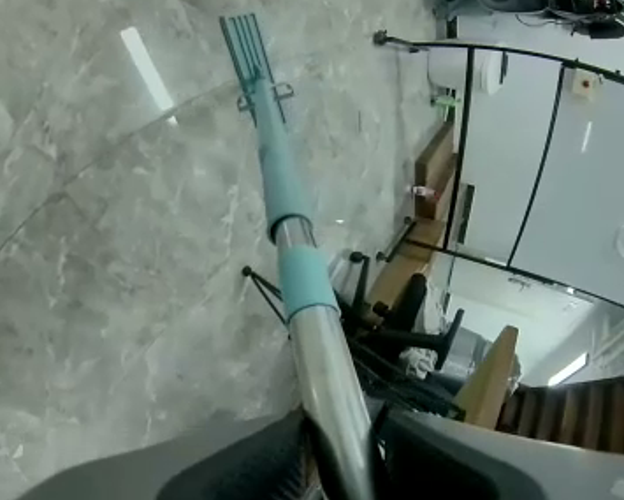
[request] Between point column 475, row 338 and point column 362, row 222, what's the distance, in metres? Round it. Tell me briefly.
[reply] The distance is about 1.89 m.
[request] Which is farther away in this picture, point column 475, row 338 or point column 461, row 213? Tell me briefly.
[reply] It's point column 461, row 213.
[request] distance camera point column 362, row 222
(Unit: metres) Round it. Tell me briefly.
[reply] It's about 1.43 m away.
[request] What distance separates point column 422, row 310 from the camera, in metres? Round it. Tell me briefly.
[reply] I'd say 0.98 m.
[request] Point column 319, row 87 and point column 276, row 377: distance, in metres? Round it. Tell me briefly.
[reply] About 1.18 m.
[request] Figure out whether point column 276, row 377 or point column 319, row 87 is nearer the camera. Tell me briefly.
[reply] Point column 319, row 87, it seems.
